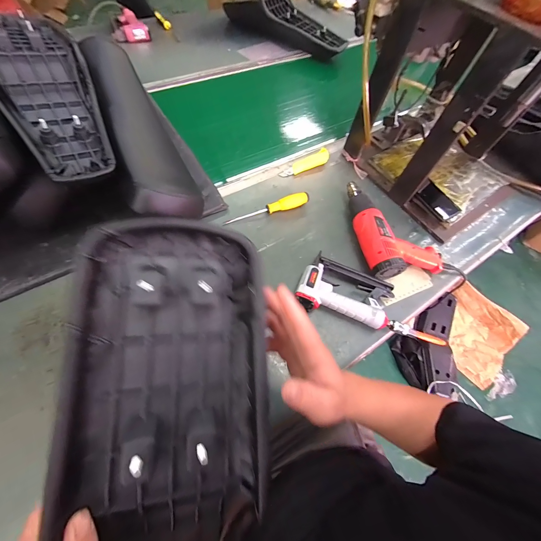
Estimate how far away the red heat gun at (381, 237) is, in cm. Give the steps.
Edges: (347, 190), (443, 269)
Actual size across the line of sight: about 30.9 cm
Size in the image = sqrt((443 - 347)^2 + (269 - 190)^2) = 124 px
Focal length: about 250 px
Distance = focal length * actual size / size in the image = 250 * 30.9 / 124 = 62.3 cm
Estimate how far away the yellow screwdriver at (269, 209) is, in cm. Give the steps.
Edges: (224, 224), (308, 196)
Actual size across the line of sight: about 22.8 cm
Size in the image = sqrt((308 - 224)^2 + (224 - 196)^2) = 89 px
Distance = focal length * actual size / size in the image = 250 * 22.8 / 89 = 64.0 cm
